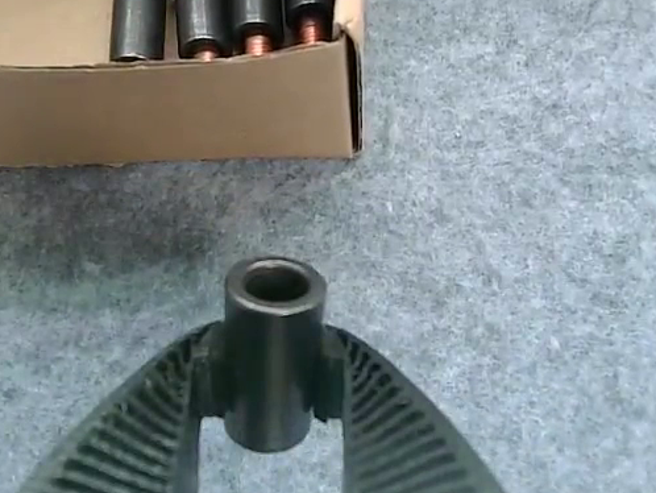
Prompt: Can you tell me which is farther away, the spot at (270, 382) or the spot at (146, 226)?
Response: The spot at (146, 226).

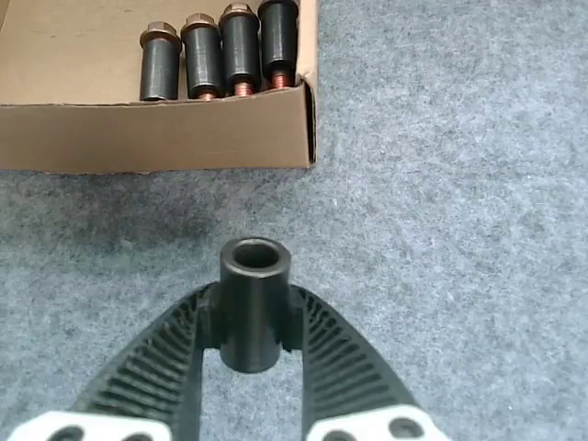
Prompt: Can you tell me which is farther away, the spot at (457, 259) or the spot at (310, 359)?
Response: The spot at (457, 259).

